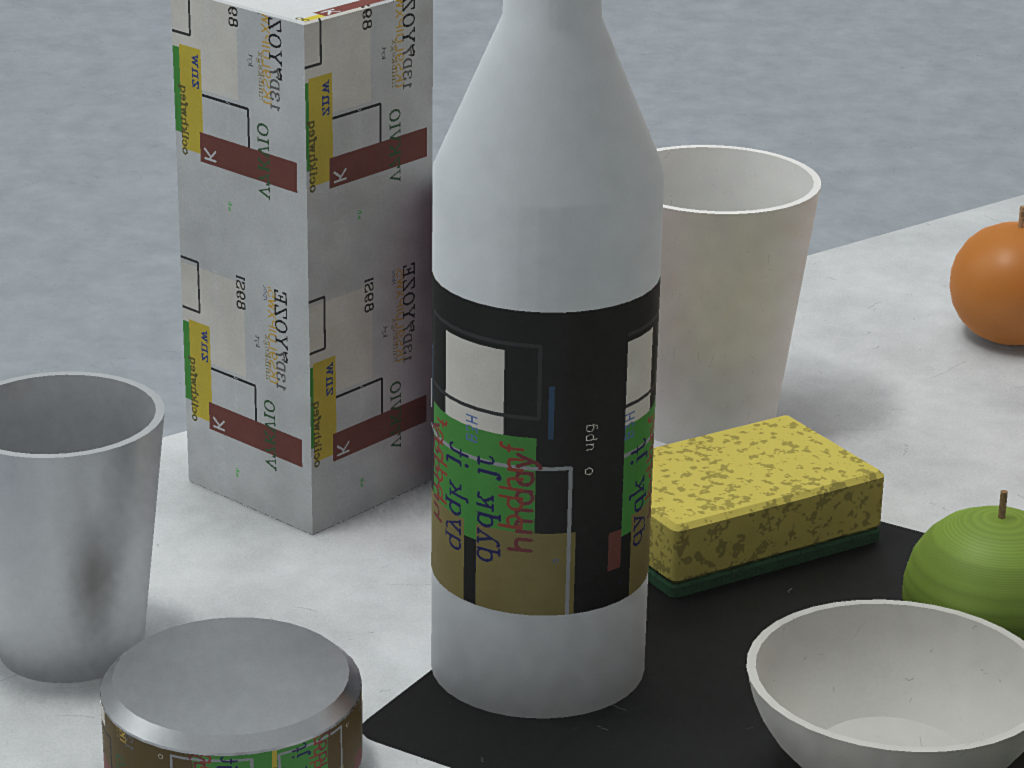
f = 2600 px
**Question:** I want the one farther from the camera, the point at [194, 299] or the cup at [75, 520].
**Answer:** the point at [194, 299]

**Question:** Depth of the can at [233, 699] from the viewer?
**Answer:** 32.8 inches

**Question:** Given the sponge at [755, 504] and the point at [102, 47], return the one farther from the camera.
**Answer:** the point at [102, 47]

**Question:** Compare the point at [100, 657] with the point at [669, 285]: which one is closer to the camera?
**Answer:** the point at [100, 657]

**Question:** What depth would a depth sensor at the camera report for the point at [191, 385]?
**Answer:** 41.0 inches

**Question:** Does the point at [16, 69] sit beyond the 91 inches mark from the camera? (yes/no)
**Answer:** yes

**Question:** Tell me the distance between the camera and the point at [209, 668].
**Answer:** 33.5 inches

